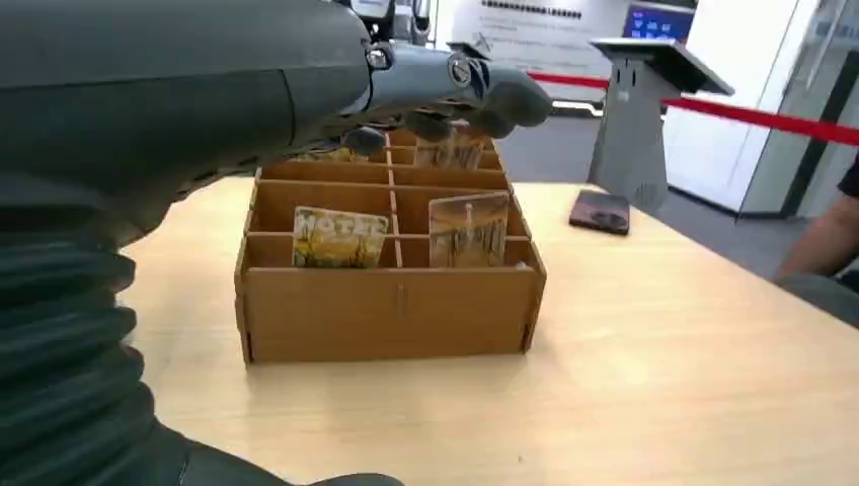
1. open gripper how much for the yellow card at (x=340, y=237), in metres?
Around 0.057 m, I'd say.
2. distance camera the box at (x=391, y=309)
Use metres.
I'd say 0.300 m.
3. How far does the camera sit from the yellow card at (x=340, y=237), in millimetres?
Somewhere near 275 mm.
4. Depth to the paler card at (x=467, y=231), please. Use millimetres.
Maybe 306 mm.
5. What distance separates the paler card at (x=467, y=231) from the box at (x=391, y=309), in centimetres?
Somewhere around 7.6 cm.
